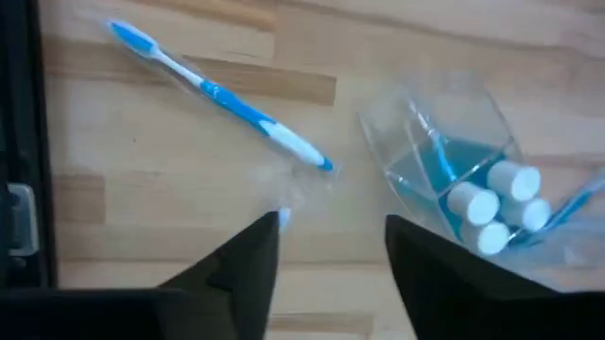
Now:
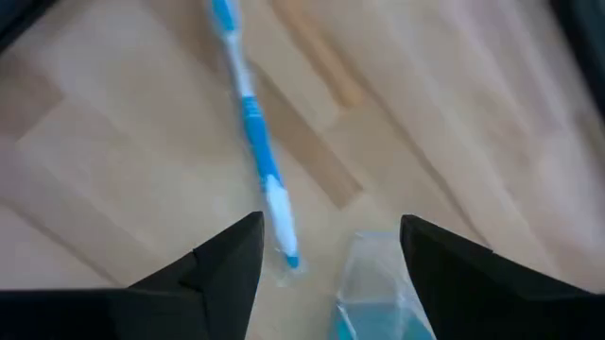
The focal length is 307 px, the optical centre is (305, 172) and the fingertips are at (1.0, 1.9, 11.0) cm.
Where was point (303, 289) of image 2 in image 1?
[351, 182]
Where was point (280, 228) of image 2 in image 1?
[297, 150]
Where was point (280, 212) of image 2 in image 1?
[288, 139]
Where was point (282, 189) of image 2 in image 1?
[277, 124]
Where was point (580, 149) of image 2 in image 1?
out of view
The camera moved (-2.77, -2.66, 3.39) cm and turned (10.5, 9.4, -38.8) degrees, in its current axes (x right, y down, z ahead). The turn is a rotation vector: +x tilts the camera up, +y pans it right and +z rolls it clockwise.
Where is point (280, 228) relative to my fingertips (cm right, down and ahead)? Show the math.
In image 1: (297, 150)
Lens distortion: small
Without the rotation = (297, 150) rotated by (-10.5, -9.4, 38.8) degrees = (247, 186)
Parallax in y = 186 - 228 = -42 px
Pixels from centre = 186 - 172 = 14 px
Depth = (focal length * move down - pixels from centre * move ahead) / parallax = (307 * (-2.66) - 14 * 3.39) / (-42) = (-816.62 - 47.46) / (-42) = -864.08 / (-42) = 20.6 cm
Right of the camera = (x - centre x) * depth / focal length = (280 - 305) * 20.6 / 307 = -1.7 cm
Down from the camera = (y - centre y) * depth / focal length = (228 - 172) * 20.6 / 307 = 3.8 cm
From the fingertips = (right, down, depth) - fingertips = (-1.7, 3.8, 20.6) - (1.0, 1.9, 11.0) = (-2.7, 1.9, 9.6) cm
Between the fingers? no
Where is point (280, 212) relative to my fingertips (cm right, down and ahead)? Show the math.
In image 1: (288, 139)
Lens distortion: small
Without the rotation = (288, 139) rotated by (-10.5, -9.4, 38.8) degrees = (247, 171)
Parallax in y = 171 - 212 = -41 px
Pixels from centre = 171 - 172 = -1 px
Depth = (focal length * move down - pixels from centre * move ahead) / parallax = (307 * (-2.66) - (-1) * 3.39) / (-41) = (-816.62 - (-3.39)) / (-41) = -813.23 / (-41) = 19.8 cm
Right of the camera = (x - centre x) * depth / focal length = (280 - 305) * 19.8 / 307 = -1.6 cm
Down from the camera = (y - centre y) * depth / focal length = (212 - 172) * 19.8 / 307 = 2.6 cm
From the fingertips = (right, down, depth) - fingertips = (-1.6, 2.6, 19.8) - (1.0, 1.9, 11.0) = (-2.6, 0.7, 8.8) cm
Between the fingers? no
